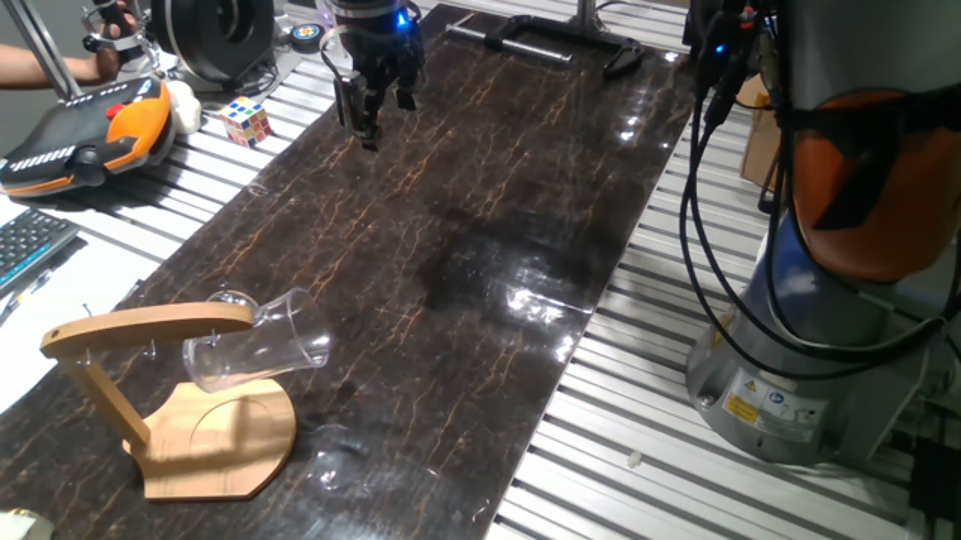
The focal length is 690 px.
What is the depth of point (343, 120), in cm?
75.2
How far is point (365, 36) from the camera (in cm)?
70.3
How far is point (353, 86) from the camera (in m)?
0.714
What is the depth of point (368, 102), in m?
0.758
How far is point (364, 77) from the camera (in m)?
0.734
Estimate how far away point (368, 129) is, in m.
0.777
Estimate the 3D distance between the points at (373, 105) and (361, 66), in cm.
4.4
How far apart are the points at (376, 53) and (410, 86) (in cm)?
11.4
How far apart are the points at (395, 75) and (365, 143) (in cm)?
8.4
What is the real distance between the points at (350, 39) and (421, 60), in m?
0.127
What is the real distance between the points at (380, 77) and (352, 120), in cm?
5.6
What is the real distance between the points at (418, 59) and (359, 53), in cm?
11.4
